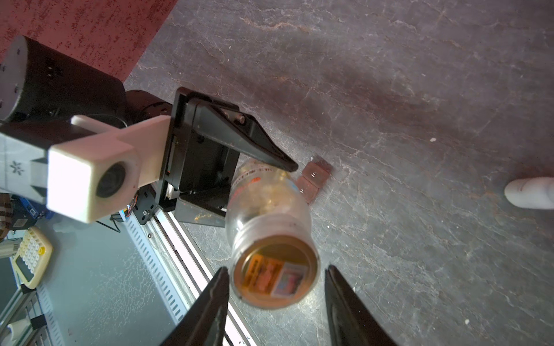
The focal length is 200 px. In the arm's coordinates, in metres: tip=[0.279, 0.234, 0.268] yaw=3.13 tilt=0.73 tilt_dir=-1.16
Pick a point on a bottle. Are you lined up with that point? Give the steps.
Bottle: at (274, 273)
Going straight down, the gripper lands at: (271, 279)
Error right in the picture ≈ 0.006 m
Error up in the picture ≈ 0.007 m
Picture right, in the arm's axes = (cos(yaw), sin(yaw)) = (cos(3.13), sin(3.13)) = (-1.000, 0.012)
Picture up, in the arm's axes = (-sin(yaw), cos(yaw)) = (-0.012, -1.000)
Move = error right * picture right + error up * picture up = 0.006 * (-1.000, 0.012) + 0.007 * (-0.012, -1.000) = (-0.006, -0.007) m
Goal = tip + move = (0.279, 0.234) + (-0.006, -0.007) = (0.273, 0.227) m
Length of the move = sqrt((-0.006)^2 + (-0.007)^2) = 0.009 m
Lined up (within 0.02 m)? 0.009 < 0.02, so yes
